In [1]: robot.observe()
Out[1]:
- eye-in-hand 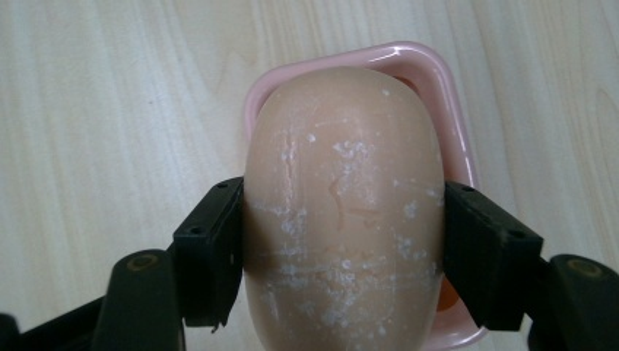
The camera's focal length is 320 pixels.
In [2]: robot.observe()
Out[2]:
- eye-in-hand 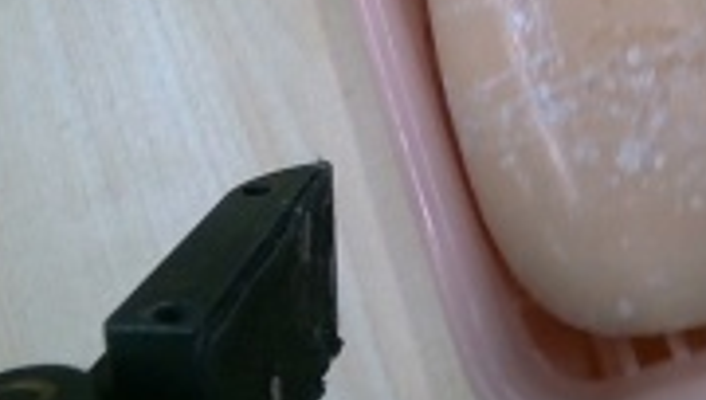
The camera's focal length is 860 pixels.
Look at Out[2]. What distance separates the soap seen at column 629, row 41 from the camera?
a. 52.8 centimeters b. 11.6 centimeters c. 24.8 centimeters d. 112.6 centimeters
b.
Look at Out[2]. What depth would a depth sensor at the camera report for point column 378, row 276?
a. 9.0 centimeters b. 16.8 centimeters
b.
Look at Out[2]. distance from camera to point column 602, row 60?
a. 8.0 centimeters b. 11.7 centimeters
b.
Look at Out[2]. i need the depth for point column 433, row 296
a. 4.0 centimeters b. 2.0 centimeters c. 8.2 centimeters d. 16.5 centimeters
d.
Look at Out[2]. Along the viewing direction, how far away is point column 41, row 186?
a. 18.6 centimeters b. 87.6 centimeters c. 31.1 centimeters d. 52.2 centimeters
a.
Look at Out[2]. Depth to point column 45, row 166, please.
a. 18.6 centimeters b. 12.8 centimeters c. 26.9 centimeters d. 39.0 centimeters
a.
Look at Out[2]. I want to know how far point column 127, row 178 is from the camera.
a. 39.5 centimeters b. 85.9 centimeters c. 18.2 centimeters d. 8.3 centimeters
c.
